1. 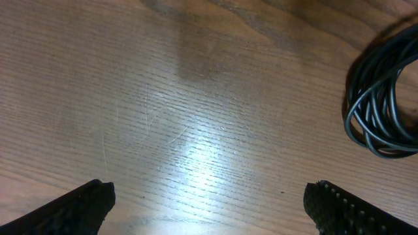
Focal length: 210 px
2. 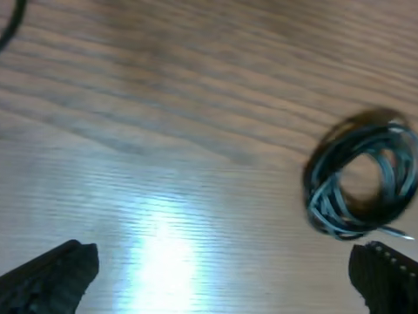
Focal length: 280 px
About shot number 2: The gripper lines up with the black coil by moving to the right.
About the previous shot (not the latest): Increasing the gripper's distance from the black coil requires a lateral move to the left.
